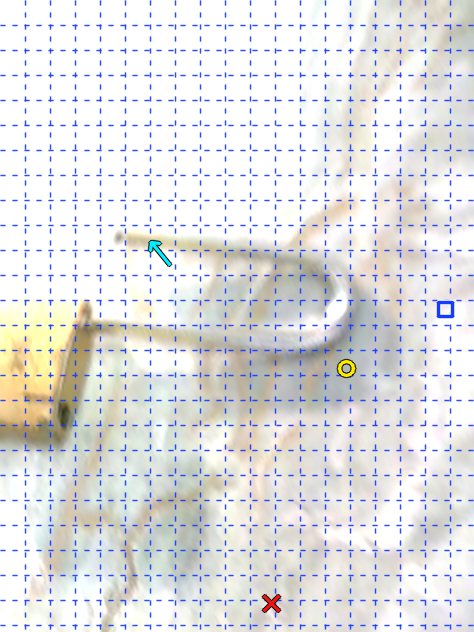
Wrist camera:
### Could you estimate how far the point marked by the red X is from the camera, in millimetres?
It's 118 mm away.

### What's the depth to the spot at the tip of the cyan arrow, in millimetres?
The spot at the tip of the cyan arrow sits about 156 mm away.

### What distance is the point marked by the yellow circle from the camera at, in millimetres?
About 136 mm.

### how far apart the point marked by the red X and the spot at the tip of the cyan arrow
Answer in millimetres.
Somewhere around 82 mm.

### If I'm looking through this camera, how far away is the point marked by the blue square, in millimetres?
Roughly 139 mm.

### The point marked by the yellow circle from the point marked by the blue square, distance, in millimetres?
The distance is about 23 mm.

